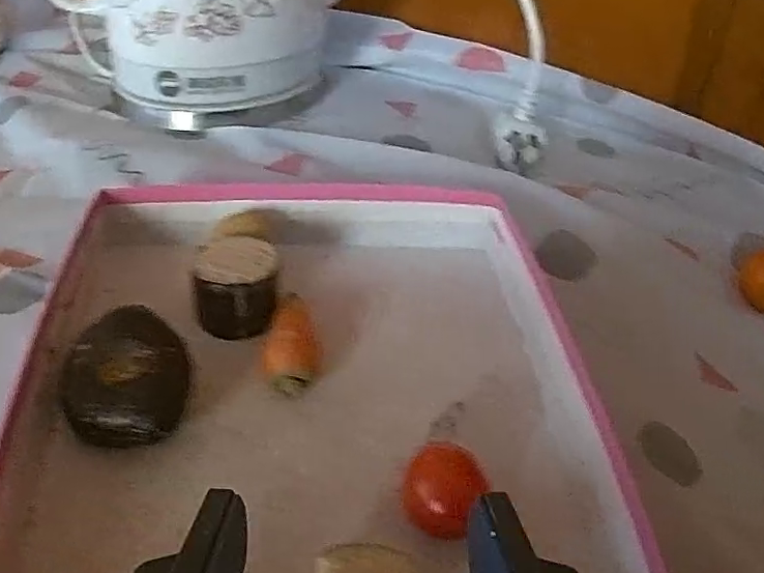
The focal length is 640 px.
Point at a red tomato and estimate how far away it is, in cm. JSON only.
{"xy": [440, 486], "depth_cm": 17.5}
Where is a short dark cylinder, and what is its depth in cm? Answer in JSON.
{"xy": [233, 288], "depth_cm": 22.6}
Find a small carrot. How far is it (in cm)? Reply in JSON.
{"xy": [290, 344], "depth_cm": 21.7}
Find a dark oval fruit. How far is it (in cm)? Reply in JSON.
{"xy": [124, 377], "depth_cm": 19.0}
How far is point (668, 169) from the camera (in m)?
0.40
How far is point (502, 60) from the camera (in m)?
0.42
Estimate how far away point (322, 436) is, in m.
0.21
